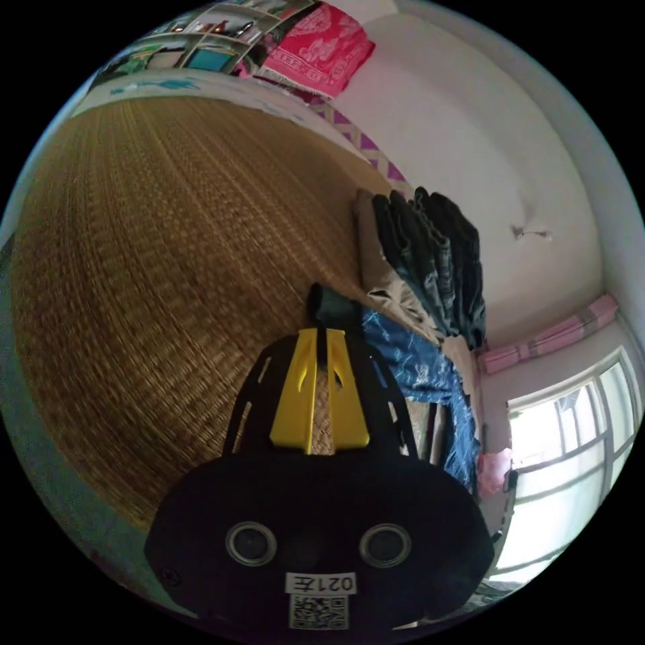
Comparing pixel (239, 361) and pixel (402, 238), the smaller distance from the camera belongs to pixel (239, 361).
Measured from the camera, pixel (309, 299) is 23.6 centimeters away.
Pixel (221, 360) appears at a camera distance of 14.0 centimeters.
In this image, the depth of pixel (429, 364) is roughly 45.1 centimeters.
